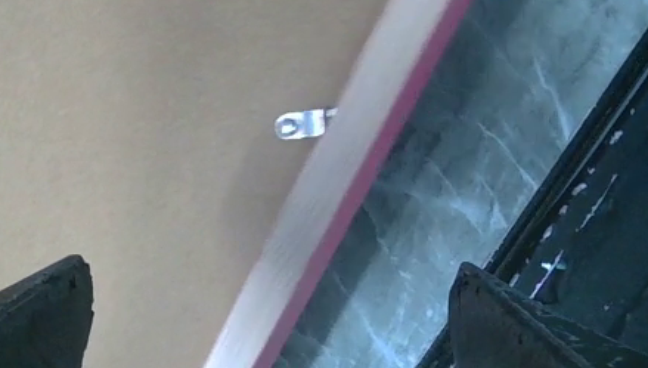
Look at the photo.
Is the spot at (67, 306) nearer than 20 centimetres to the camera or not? Yes
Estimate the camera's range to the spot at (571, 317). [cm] 24.3 centimetres
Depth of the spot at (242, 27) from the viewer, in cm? 22.8 centimetres
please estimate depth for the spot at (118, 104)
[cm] 24.5 centimetres
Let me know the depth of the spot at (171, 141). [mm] 239 millimetres
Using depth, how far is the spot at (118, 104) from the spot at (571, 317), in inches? 7.5 inches
